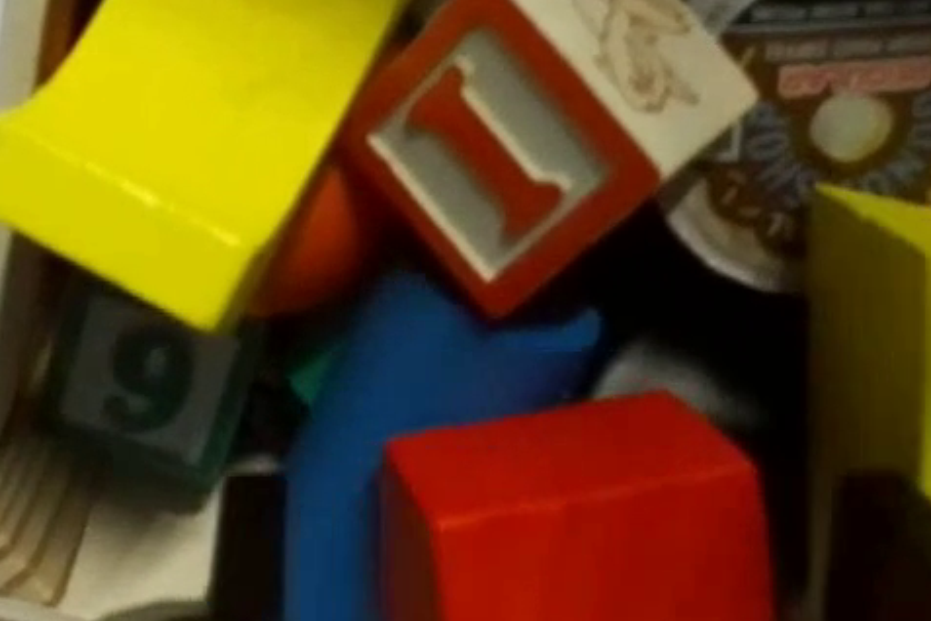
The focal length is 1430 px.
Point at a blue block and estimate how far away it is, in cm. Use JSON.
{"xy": [434, 370], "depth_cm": 17.9}
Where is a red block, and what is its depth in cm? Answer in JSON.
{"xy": [574, 536], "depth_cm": 16.1}
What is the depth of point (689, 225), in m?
0.180
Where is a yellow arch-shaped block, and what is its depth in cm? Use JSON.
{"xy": [149, 159], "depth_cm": 14.7}
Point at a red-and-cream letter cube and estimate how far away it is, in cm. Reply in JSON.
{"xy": [565, 86], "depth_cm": 15.1}
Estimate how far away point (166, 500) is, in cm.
22.9
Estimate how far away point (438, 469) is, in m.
0.171
